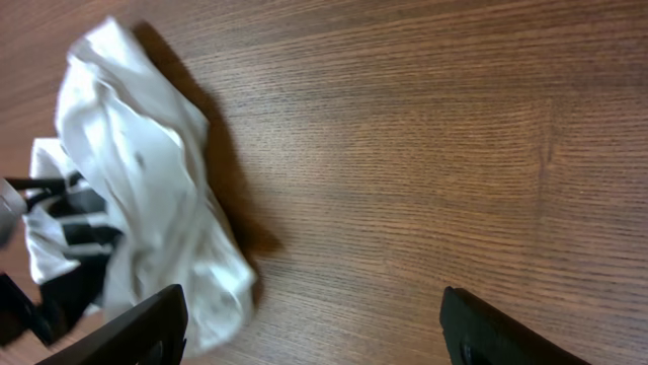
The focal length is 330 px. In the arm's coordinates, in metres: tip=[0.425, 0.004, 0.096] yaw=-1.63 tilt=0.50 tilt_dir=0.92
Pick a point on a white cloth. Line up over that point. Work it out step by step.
White cloth: at (132, 128)
Spot straight below the gripper: (397, 216)
Offset right in the image ≈ -0.177 m
Offset up in the image ≈ 0.049 m
Image right, in the arm's axes = (cos(yaw), sin(yaw)) = (cos(-1.63), sin(-1.63)) = (-0.059, -0.998)
Image up, in the arm's axes = (-sin(yaw), cos(yaw)) = (0.998, -0.059)
Move = offset right × image right + offset up × image up = -0.177 × (-0.059, -0.998) + 0.049 × (0.998, -0.059) = (0.059, 0.174) m
Target = tip + move = (0.425, 0.004) + (0.059, 0.174) = (0.484, 0.178) m
Distance to move = √(0.059² + 0.174²) = 0.184 m
Lined up before moving (within 0.02 m)? 0.184 ≥ 0.02, so no
